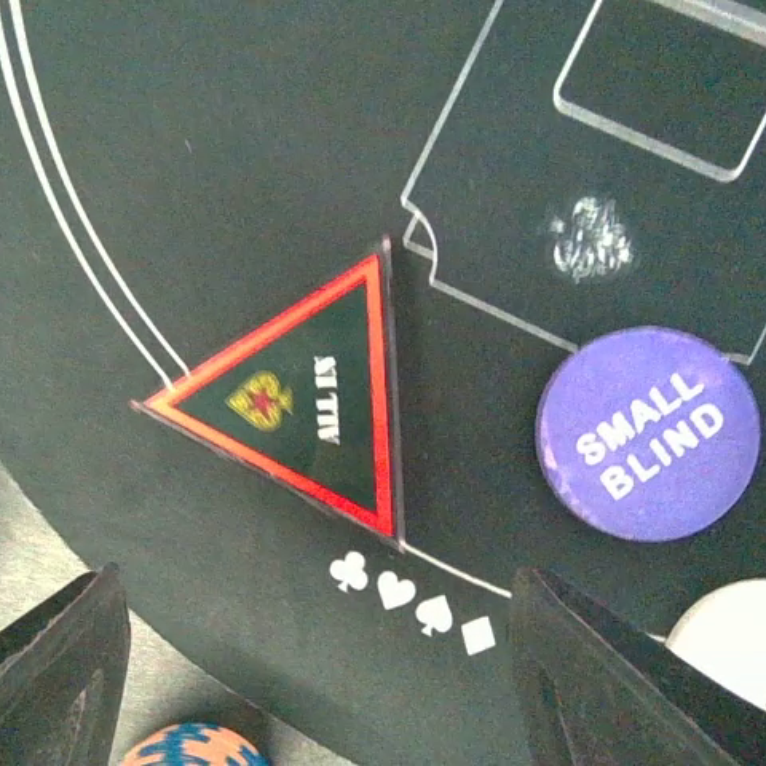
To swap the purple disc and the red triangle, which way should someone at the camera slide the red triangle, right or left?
right
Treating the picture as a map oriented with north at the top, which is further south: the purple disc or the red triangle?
the purple disc
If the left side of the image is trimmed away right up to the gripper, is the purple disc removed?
no
